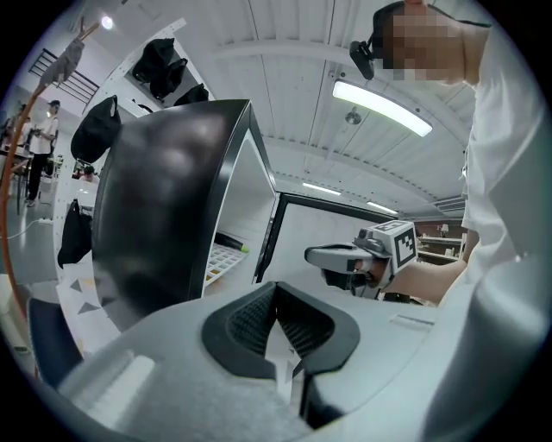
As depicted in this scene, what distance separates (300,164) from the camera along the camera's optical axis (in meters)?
3.612

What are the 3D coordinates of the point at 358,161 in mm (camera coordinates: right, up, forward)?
(1897, 1325, 2565)

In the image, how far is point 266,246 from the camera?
1.605 feet

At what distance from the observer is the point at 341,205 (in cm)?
40.3

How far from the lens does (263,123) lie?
2.323 m

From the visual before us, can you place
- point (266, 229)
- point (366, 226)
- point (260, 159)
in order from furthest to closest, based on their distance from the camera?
1. point (266, 229)
2. point (366, 226)
3. point (260, 159)

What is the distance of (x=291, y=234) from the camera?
462 millimetres

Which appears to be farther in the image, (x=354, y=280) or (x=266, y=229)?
(x=266, y=229)

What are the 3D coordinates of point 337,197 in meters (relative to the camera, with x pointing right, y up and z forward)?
(2.094, 0.751, 4.145)

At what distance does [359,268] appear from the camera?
174 mm

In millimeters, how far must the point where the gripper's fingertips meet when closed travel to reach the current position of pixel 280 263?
368

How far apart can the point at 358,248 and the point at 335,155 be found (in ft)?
10.038

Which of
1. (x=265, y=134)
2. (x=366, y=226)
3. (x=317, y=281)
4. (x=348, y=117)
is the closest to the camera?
(x=366, y=226)

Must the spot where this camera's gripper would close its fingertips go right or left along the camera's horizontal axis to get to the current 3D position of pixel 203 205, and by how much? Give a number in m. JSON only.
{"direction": "left", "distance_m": 0.075}

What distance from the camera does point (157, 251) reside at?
0.112 m

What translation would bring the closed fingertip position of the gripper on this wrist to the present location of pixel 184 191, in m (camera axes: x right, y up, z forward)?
(-0.098, 0.081, 0.002)

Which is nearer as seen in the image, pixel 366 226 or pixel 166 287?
pixel 166 287

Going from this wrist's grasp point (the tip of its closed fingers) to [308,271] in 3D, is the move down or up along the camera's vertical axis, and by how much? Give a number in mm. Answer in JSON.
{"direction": "down", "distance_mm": 129}

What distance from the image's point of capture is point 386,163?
220.4 centimetres

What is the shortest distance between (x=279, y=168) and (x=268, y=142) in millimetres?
1170

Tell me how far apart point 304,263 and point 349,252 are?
0.890ft

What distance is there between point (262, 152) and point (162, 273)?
8.72 inches

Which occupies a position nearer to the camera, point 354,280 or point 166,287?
point 166,287

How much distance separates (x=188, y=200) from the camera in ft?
0.364

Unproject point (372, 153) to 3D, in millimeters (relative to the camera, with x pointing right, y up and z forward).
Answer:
(1951, 1343, 2122)

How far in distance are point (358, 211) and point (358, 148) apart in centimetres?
264.9

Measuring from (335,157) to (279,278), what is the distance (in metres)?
2.995
